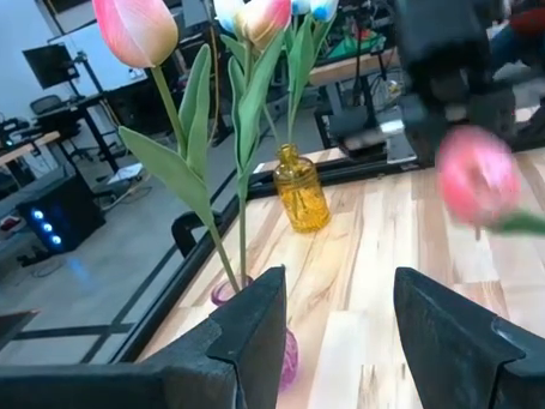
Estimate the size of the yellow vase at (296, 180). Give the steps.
Real size: about 13.6 cm
Endpoints: (284, 144), (313, 232)
Apparent size = sqrt((313 - 284)^2 + (232 - 144)^2) = 93 px
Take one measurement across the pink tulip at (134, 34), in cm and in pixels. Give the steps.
Real size: about 3.4 cm
Endpoints: (102, 34), (177, 34)
Apparent size = 177 - 102 = 75 px
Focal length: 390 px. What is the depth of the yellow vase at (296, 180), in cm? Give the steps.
Depth = focal length * real size / apparent size = 390 * 13.6 / 93 = 57.0 cm
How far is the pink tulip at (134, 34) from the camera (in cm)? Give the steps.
Depth = focal length * real size / apparent size = 390 * 3.4 / 75 = 17.7 cm
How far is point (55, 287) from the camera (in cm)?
277.9
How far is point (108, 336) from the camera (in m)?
2.041
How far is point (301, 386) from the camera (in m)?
0.353
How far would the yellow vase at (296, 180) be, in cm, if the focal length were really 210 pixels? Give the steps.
Depth = focal length * real size / apparent size = 210 * 13.6 / 93 = 30.7 cm
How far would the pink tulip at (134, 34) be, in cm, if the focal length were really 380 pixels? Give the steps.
Depth = focal length * real size / apparent size = 380 * 3.4 / 75 = 17.2 cm
